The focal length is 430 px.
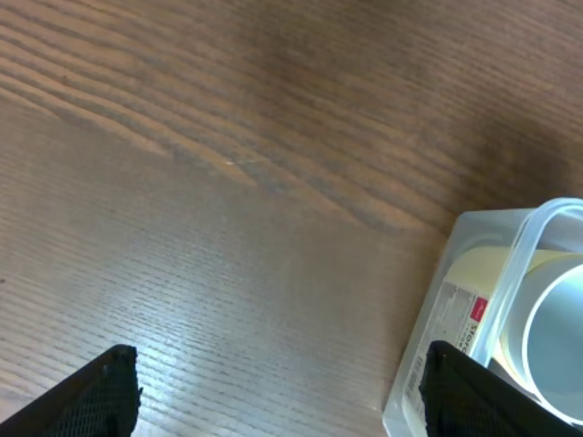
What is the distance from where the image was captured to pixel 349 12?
0.289 metres

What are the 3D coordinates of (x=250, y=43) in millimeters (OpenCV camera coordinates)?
(-27, -116, 283)

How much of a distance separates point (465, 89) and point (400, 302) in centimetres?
15.4

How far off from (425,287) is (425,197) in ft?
0.207

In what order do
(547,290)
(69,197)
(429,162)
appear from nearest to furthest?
(547,290) → (69,197) → (429,162)

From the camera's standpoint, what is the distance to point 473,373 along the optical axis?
0.080 meters

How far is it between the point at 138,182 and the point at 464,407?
246mm

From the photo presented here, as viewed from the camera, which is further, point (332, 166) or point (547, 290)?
point (332, 166)

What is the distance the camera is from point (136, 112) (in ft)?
0.909

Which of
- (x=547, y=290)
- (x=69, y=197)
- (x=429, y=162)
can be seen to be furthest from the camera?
(x=429, y=162)

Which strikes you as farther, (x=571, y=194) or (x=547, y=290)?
(x=571, y=194)

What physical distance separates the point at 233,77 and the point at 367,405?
0.244m

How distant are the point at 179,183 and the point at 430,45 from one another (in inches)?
7.65

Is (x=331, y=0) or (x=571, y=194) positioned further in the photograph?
(x=571, y=194)

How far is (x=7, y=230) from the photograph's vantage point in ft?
0.893

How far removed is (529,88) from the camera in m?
0.306

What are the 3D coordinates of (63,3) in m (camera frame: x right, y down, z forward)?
(-0.147, -0.139, 0.268)

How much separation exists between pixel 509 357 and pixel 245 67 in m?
0.227

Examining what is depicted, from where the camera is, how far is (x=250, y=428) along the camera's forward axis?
11.75 inches

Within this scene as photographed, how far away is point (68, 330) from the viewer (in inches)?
11.04

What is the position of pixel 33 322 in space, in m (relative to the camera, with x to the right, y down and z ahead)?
(-0.171, 0.069, 0.278)

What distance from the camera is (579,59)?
0.309m

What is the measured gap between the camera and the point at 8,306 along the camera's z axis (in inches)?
10.83
